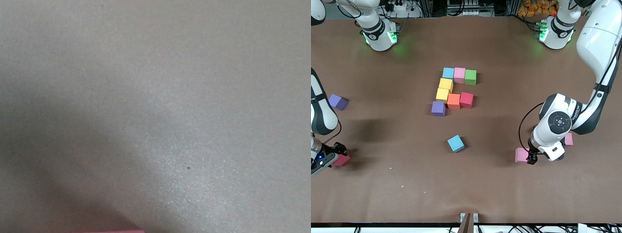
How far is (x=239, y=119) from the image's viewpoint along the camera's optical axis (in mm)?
188

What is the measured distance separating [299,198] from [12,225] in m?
0.14

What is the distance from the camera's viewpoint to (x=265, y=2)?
0.19 m

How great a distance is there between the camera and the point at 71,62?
0.18 m

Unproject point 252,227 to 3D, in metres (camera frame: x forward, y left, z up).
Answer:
(0.185, -0.048, -0.056)

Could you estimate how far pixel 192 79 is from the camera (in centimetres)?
18.6

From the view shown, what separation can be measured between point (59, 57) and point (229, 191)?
10.7 cm

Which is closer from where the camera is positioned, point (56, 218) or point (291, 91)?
point (56, 218)

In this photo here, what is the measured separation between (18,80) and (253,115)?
118mm

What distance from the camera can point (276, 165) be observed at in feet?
0.62

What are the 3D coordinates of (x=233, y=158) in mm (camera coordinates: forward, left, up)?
(186, -38, -21)

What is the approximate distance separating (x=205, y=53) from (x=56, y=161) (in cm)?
9.1

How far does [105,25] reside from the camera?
7.17 inches

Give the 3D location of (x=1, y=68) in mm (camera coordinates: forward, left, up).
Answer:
(174, 75, 23)

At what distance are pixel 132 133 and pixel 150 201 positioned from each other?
1.37 inches

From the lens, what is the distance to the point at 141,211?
178 mm

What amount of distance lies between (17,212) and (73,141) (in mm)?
44

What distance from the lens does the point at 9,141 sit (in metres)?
0.17

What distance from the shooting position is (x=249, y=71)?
0.624 ft
